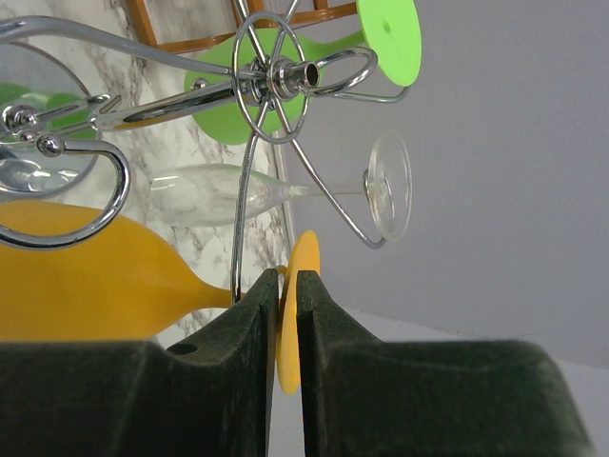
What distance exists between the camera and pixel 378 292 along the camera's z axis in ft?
2.247

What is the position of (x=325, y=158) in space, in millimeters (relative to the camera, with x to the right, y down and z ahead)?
(33, -122, 640)

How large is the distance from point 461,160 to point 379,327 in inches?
12.77

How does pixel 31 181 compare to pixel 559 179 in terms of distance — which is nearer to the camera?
pixel 31 181

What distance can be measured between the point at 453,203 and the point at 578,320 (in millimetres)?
229

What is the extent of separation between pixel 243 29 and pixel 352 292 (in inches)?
24.13

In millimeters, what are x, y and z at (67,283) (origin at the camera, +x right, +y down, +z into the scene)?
(-101, 22, 156)

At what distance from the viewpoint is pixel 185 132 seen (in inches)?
19.96

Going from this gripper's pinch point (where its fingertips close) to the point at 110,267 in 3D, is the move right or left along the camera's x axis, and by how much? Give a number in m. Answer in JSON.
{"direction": "left", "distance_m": 0.078}

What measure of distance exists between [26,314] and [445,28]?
0.523 m

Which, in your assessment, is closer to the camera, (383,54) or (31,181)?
(383,54)

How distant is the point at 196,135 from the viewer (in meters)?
0.522

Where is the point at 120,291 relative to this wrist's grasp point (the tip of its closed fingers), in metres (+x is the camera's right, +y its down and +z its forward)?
(-0.073, 0.008, 0.011)

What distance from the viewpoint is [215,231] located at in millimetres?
567

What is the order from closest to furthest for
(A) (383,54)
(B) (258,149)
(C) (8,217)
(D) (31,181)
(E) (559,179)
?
(C) (8,217), (A) (383,54), (D) (31,181), (E) (559,179), (B) (258,149)

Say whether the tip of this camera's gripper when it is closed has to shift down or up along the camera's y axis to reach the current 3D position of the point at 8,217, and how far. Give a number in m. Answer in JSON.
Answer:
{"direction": "up", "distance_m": 0.024}

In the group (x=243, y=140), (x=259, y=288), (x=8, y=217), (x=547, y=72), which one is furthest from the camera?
(x=547, y=72)

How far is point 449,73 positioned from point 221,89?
0.413 metres

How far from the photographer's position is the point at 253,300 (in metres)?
0.108

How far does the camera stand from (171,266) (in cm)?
17.8

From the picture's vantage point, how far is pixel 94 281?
0.158 metres

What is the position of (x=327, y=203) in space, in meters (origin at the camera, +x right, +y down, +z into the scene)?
(0.038, -0.048, 0.671)

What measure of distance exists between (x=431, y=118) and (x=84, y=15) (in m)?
0.436

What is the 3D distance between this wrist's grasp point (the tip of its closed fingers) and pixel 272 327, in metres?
0.038

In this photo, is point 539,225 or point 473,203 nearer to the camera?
point 539,225

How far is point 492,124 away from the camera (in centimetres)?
48.2

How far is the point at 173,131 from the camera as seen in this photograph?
0.492 meters
